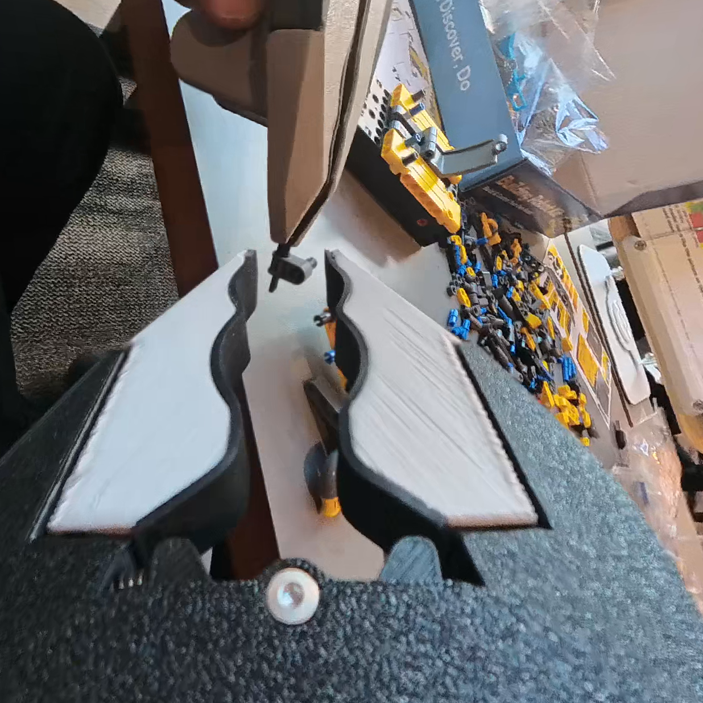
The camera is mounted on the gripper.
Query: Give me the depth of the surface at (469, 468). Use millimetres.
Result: approximately 76 mm
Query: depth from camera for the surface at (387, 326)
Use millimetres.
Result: approximately 104 mm
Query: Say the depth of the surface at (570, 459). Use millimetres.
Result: approximately 80 mm
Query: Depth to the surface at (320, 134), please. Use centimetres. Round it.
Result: approximately 13 cm
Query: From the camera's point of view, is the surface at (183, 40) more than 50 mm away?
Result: yes
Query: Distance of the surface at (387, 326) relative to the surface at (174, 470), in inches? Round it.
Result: approximately 2 in
